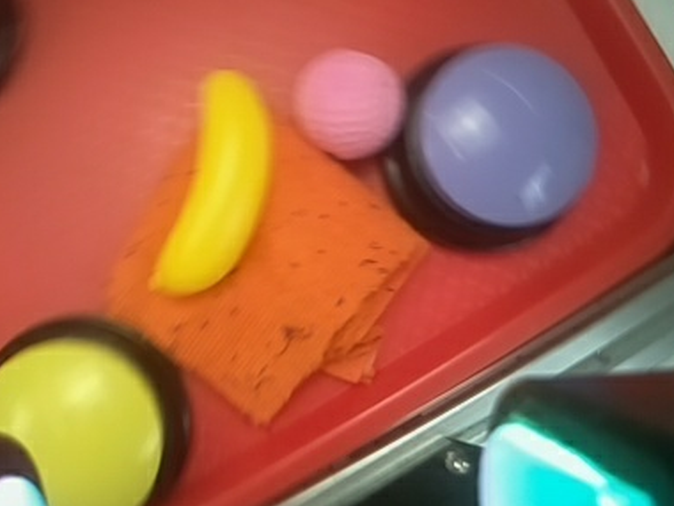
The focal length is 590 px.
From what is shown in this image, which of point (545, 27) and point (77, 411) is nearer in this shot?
point (77, 411)

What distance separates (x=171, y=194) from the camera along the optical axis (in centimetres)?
23.4

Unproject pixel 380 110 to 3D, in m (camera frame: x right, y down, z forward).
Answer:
(0.017, -0.053, 0.222)

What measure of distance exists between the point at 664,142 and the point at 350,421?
18.7 centimetres

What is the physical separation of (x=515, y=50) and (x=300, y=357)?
0.474 ft

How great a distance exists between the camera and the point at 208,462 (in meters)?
0.231

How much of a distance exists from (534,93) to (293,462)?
17.0cm

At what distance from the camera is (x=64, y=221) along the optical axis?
0.232 meters

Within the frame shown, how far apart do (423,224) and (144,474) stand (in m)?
0.143

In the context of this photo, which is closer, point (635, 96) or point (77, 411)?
point (77, 411)

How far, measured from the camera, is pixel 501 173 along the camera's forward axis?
22.6cm

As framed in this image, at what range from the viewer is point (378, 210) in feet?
0.762

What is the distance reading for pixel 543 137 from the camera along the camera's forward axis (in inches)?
8.98

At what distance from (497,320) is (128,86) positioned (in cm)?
18.4

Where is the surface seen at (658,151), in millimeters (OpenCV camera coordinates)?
(145, -46, 272)

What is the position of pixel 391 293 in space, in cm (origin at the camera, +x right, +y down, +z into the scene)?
(2.2, 1.6, 23.7)

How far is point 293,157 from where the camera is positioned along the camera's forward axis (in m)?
0.228

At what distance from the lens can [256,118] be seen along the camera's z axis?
221 mm

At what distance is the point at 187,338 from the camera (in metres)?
0.223

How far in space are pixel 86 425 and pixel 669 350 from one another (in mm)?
239
